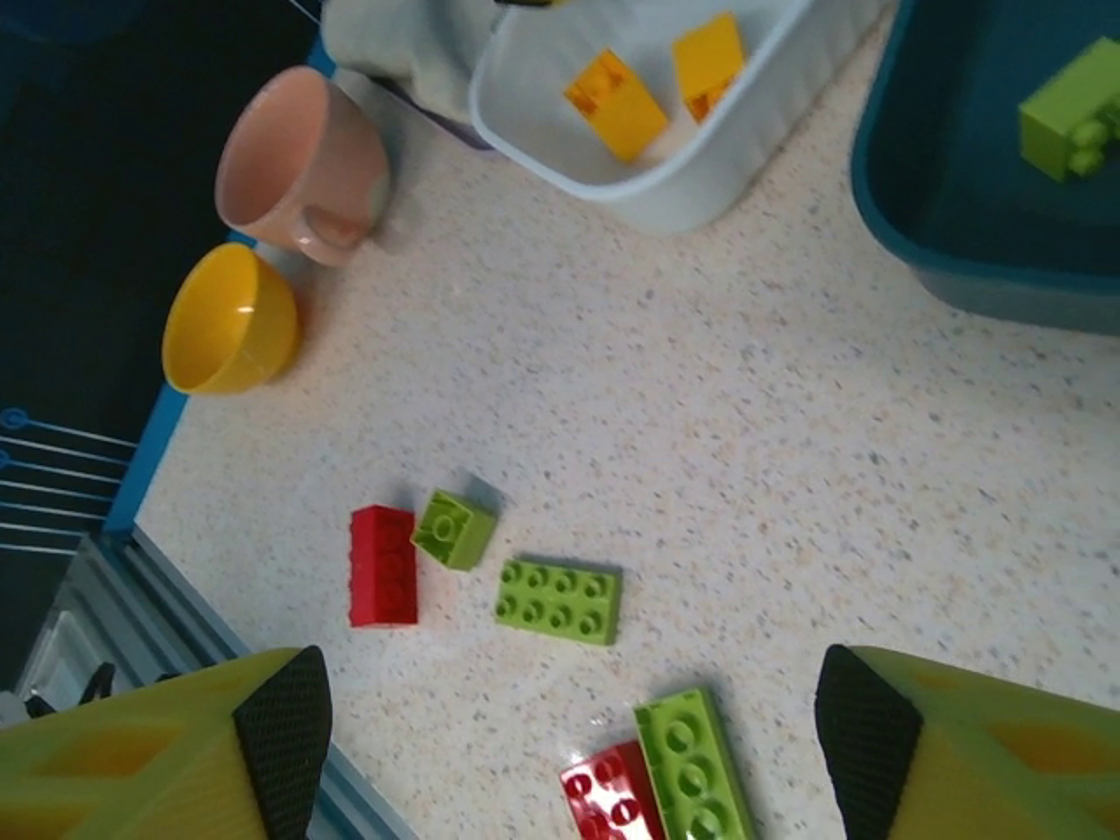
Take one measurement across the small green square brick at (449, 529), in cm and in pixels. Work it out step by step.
Real size ≈ 3.8 cm
Endpoints: (423, 516), (484, 547)
Apparent size = √((484 - 423)² + (547 - 516)²) = 68 px
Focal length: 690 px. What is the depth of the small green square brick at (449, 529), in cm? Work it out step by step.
Depth = focal length · real size / apparent size = 690 · 3.8 / 68 = 38.6 cm
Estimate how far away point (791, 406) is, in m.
0.29
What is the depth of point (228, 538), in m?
0.49
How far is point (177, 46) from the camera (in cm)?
56.0
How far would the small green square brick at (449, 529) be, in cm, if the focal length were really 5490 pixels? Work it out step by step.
Depth = focal length · real size / apparent size = 5490 · 3.8 / 68 = 306.8 cm
